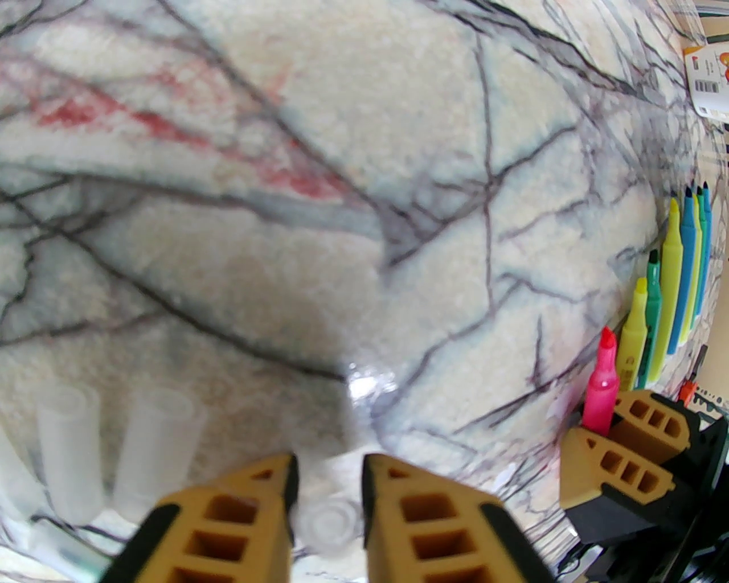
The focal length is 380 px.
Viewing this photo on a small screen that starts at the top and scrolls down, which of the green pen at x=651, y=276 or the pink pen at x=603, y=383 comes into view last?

The pink pen.

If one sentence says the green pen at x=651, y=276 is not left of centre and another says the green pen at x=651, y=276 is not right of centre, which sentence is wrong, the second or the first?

The second.

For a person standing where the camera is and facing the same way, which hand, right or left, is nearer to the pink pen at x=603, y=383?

Right.

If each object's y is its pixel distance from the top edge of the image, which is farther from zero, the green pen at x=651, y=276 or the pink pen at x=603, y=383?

The pink pen.

